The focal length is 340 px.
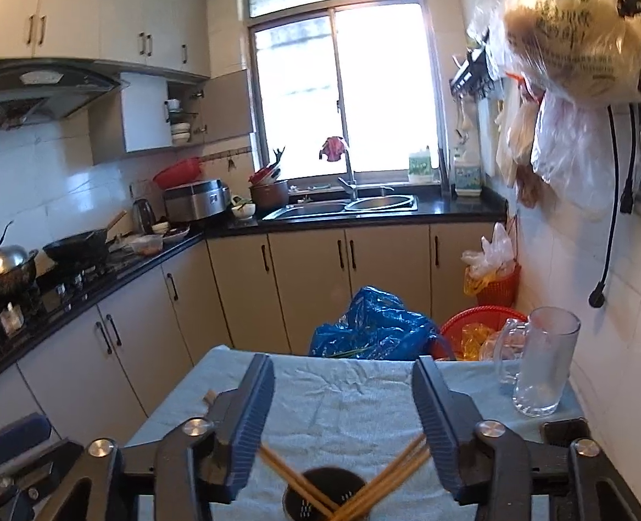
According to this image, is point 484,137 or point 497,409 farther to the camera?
point 484,137

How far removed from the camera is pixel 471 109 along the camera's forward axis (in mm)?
1507

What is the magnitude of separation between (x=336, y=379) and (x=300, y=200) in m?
1.58

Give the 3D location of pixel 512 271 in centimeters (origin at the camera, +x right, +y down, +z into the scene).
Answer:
(70.2, 3.4, 109.4)

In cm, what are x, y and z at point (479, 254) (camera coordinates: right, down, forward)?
(60.1, -2.8, 117.8)

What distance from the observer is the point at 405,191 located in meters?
1.86

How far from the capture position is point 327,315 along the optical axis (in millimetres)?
1646

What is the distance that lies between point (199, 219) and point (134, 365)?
2.605 ft

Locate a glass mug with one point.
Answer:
[542, 362]

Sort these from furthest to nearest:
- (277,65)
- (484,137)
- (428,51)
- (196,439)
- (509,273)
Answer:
(277,65)
(428,51)
(484,137)
(509,273)
(196,439)

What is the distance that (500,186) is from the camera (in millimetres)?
1326

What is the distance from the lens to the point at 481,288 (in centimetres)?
111.6

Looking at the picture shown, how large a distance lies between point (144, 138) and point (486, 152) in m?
1.72

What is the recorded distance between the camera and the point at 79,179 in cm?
141.0

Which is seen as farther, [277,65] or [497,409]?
[277,65]

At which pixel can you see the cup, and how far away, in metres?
(329, 515), 0.255 metres

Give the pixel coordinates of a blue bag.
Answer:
(372,324)

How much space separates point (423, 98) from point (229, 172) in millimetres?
1301

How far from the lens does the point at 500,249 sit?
42.30 inches

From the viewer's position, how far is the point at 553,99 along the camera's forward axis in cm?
45.2
